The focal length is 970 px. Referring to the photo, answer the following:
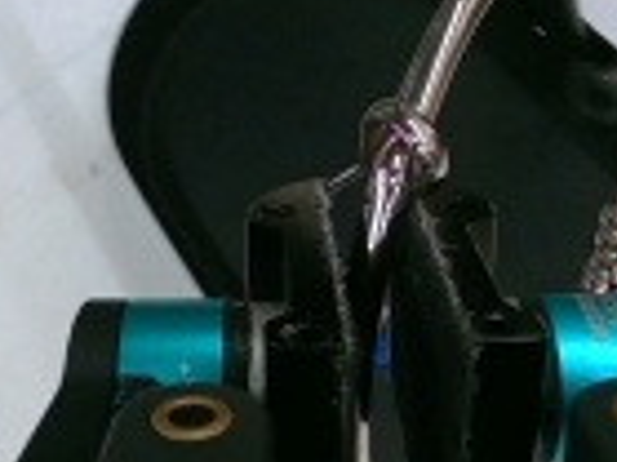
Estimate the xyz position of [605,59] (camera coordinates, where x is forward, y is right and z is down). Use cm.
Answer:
(31.8, 9.6, -5.6)

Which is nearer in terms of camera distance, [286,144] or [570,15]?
[570,15]

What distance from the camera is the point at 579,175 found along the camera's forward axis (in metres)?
0.324

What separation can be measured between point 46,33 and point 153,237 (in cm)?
13.2

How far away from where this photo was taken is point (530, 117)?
0.339m

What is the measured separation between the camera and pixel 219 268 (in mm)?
347

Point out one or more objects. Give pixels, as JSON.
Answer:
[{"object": "metal ring", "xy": [530, 64]}]

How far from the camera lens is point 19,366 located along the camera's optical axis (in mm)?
366

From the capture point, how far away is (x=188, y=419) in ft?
0.234

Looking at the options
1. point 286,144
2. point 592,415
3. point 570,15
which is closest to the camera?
point 592,415

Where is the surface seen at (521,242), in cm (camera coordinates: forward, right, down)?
(31.9, 6.9, 0.4)

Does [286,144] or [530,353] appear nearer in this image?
[530,353]

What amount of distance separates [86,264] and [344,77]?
12.4 centimetres

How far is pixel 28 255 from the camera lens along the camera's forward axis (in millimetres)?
388

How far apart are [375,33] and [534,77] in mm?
67

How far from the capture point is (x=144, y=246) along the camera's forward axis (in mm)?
371

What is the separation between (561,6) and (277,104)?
0.412 ft

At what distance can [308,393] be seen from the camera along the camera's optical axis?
82mm
